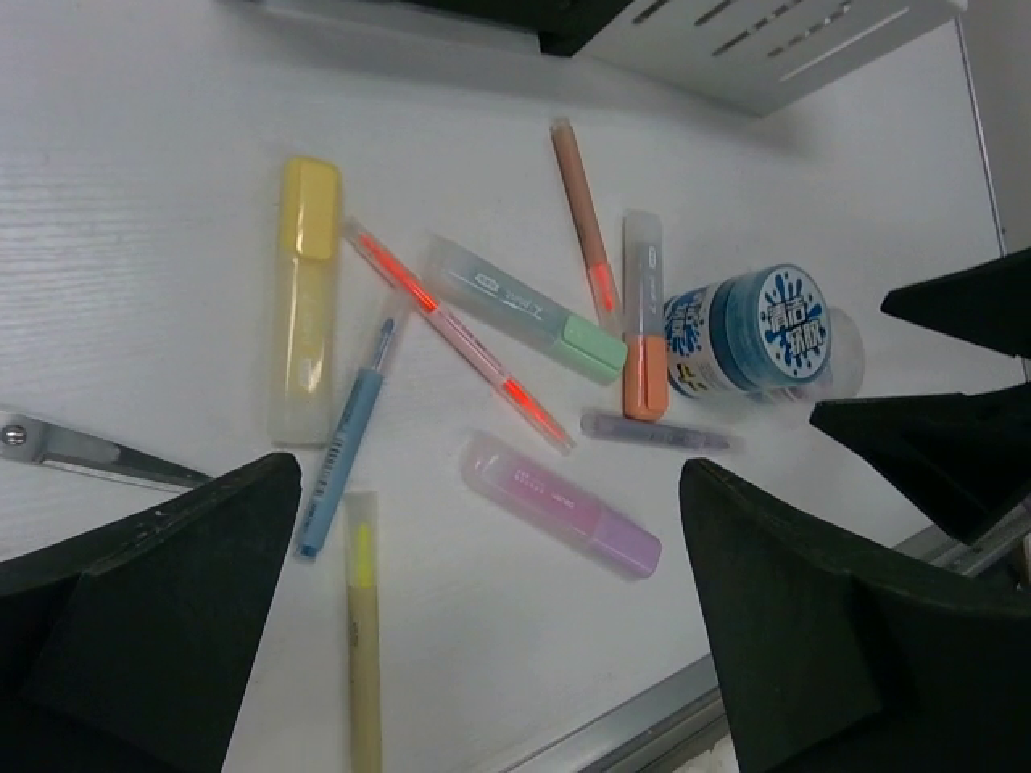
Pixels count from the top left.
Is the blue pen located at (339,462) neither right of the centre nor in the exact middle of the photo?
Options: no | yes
yes
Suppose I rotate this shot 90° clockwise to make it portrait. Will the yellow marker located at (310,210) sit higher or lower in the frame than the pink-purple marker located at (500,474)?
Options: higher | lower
higher
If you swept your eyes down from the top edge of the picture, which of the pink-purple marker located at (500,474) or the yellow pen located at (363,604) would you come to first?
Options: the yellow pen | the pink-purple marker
the pink-purple marker
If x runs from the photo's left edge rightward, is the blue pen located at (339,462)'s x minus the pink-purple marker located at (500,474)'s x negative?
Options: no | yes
yes
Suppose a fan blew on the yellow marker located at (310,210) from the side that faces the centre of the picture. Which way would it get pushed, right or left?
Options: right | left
left
